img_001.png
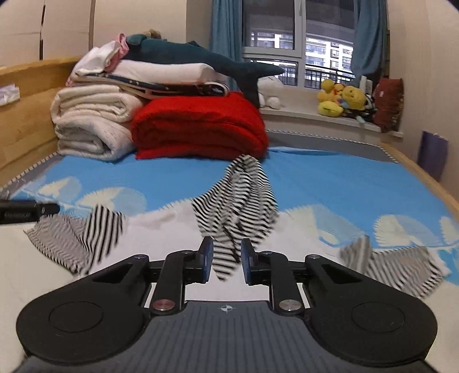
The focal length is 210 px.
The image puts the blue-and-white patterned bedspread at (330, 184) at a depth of 0.74 m.
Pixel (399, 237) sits 0.48 m from the camera.
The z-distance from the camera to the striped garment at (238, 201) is 0.58 m.
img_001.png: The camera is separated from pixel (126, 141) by 0.89 m.
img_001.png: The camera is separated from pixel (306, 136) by 1.19 m.
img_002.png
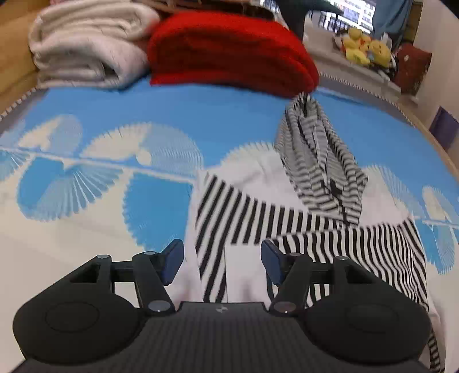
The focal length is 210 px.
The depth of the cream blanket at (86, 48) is 0.48 m.
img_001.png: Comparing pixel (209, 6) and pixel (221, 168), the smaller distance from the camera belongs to pixel (221, 168).
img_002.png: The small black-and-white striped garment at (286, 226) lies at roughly 0.31 m from the camera.
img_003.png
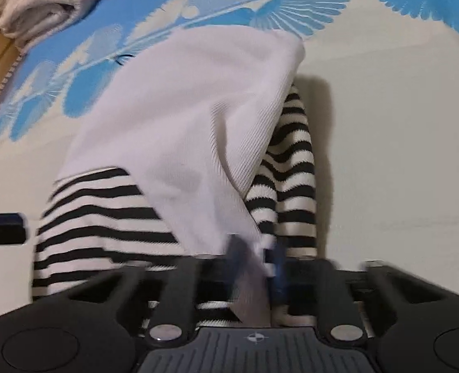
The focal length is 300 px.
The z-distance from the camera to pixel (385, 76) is 0.24 m.
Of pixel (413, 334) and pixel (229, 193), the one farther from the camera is pixel (229, 193).
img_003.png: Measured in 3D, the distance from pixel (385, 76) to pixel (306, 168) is 0.14 m.
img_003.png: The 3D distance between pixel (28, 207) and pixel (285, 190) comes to 0.46 m.
